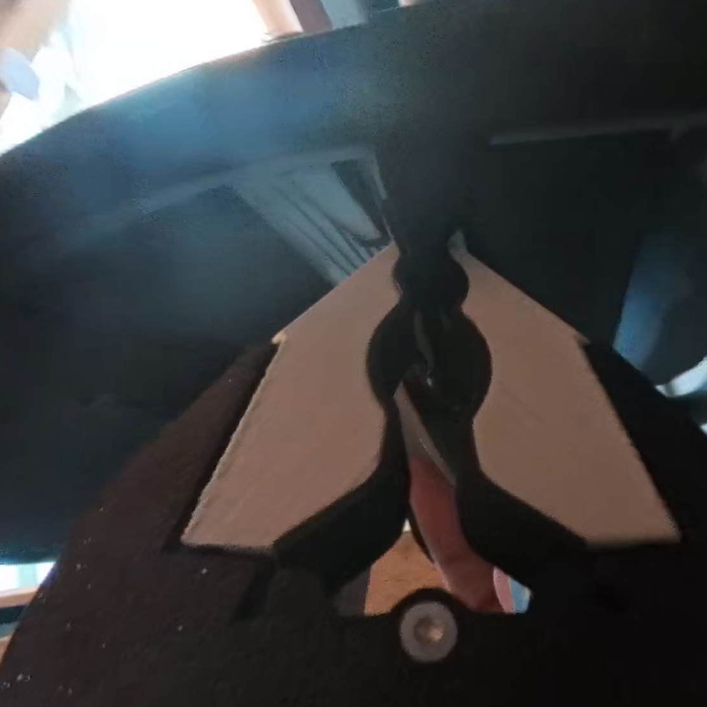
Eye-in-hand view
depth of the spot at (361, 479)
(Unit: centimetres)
About 7.3cm
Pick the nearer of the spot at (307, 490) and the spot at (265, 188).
The spot at (307, 490)
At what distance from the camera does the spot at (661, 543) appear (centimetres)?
About 6.2cm
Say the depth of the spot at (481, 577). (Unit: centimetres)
About 18.6cm
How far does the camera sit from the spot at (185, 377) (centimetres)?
About 24.7cm
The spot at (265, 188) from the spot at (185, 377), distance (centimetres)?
About 9.5cm
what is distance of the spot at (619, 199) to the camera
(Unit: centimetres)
About 19.6cm
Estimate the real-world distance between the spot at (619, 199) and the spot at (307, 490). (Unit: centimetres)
About 18.9cm
